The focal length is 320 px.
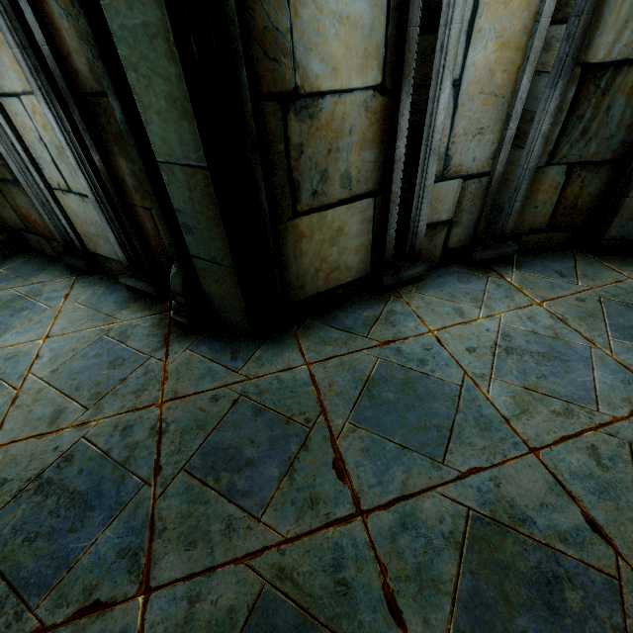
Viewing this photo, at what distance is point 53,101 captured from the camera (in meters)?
1.97

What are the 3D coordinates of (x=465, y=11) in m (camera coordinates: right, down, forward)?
(0.80, -1.64, 1.70)

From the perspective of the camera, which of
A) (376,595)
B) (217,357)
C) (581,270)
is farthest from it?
(581,270)

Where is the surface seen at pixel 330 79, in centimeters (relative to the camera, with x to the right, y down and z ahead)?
(7, -122, 164)

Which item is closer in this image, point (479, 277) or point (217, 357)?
point (217, 357)

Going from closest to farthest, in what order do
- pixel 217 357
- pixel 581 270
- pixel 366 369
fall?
pixel 366 369
pixel 217 357
pixel 581 270

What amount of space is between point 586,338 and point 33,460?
349 centimetres

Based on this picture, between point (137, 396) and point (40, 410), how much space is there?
0.59 m

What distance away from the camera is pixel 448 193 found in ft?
8.04

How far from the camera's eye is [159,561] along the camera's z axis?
136cm

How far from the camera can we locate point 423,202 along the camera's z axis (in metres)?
2.36

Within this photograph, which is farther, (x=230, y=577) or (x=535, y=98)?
(x=535, y=98)

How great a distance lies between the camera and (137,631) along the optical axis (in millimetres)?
1197

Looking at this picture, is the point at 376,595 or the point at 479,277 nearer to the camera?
the point at 376,595

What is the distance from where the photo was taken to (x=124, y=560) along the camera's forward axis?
1368mm

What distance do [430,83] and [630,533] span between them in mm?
2478

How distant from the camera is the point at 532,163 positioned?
2434 millimetres

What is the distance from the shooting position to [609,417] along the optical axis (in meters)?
1.73

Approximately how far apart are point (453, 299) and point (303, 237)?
4.43 ft

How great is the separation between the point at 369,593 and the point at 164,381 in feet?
5.33

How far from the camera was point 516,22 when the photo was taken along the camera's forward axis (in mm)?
1862

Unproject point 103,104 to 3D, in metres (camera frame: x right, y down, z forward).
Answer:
(-1.21, -1.20, 1.79)

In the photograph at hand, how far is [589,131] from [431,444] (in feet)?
8.57
